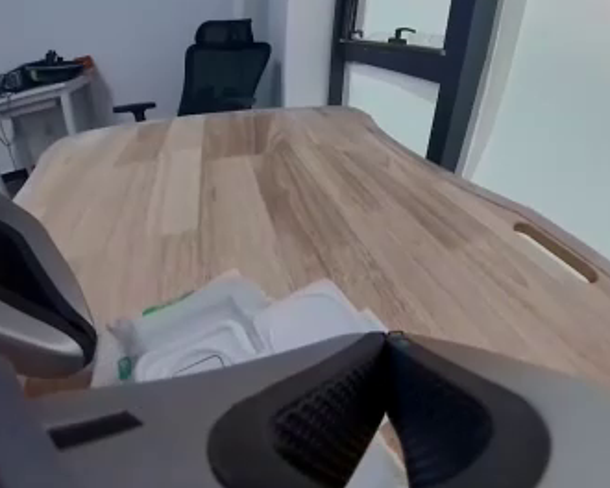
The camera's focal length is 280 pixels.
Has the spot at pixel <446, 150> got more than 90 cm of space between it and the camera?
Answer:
no
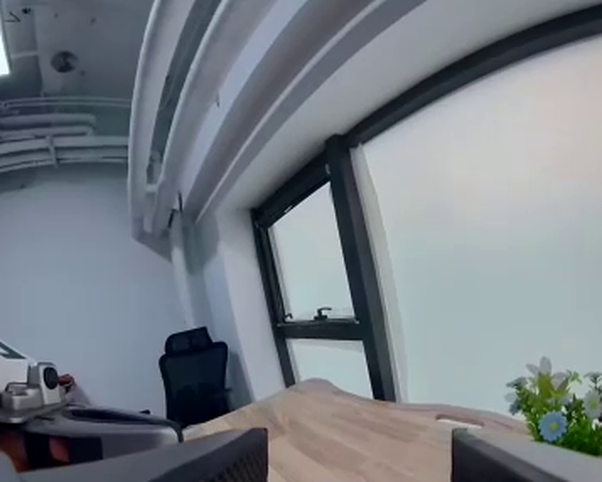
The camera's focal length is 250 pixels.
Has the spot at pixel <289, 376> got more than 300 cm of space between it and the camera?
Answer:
no
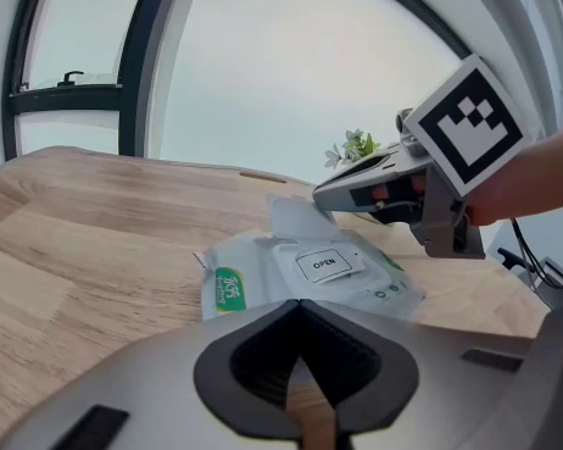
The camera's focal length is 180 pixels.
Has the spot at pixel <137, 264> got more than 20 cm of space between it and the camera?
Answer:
no
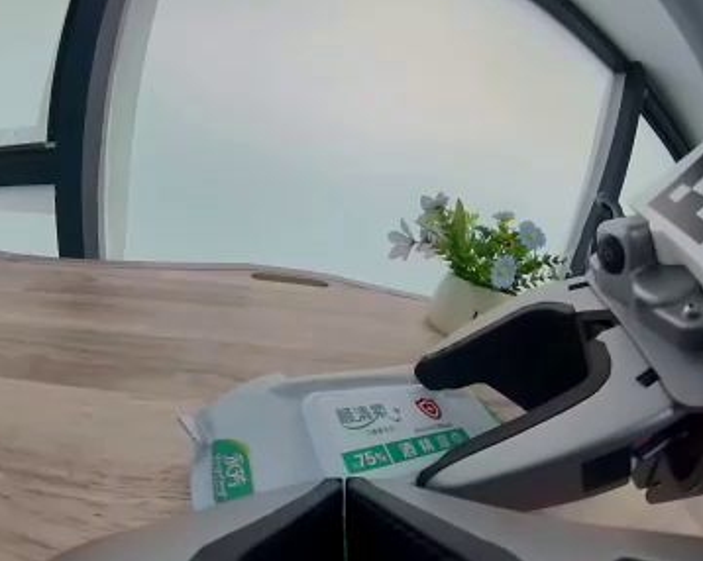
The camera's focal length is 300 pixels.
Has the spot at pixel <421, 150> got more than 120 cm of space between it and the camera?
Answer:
no
